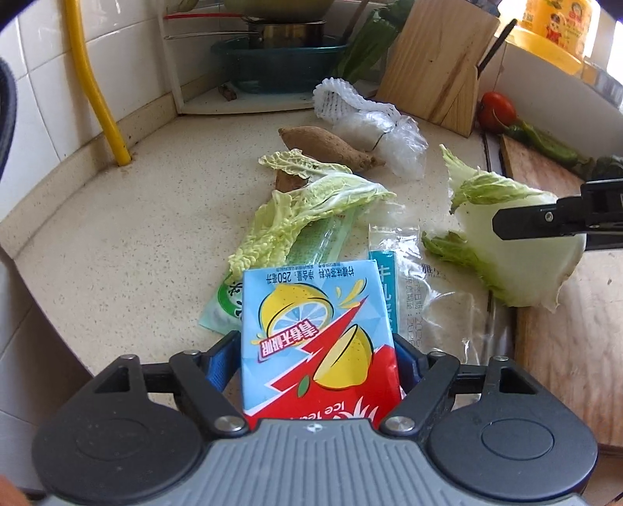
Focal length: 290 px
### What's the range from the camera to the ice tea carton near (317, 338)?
Around 4.3 inches.

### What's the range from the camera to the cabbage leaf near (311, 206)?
Around 7.3 inches.

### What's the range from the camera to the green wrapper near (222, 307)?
Around 6.8 inches.

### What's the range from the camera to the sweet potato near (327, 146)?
Around 9.5 inches.

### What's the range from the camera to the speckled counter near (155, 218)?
Around 8.9 inches.

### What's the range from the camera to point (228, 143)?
Around 11.8 inches.

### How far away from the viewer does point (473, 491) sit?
Around 1.4 inches.

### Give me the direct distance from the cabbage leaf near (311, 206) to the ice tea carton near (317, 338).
Around 4.0 inches.

